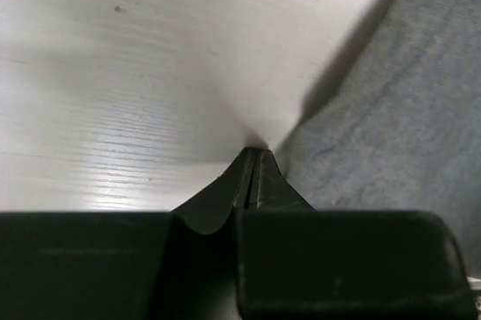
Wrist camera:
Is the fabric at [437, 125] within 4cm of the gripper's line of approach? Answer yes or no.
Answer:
no
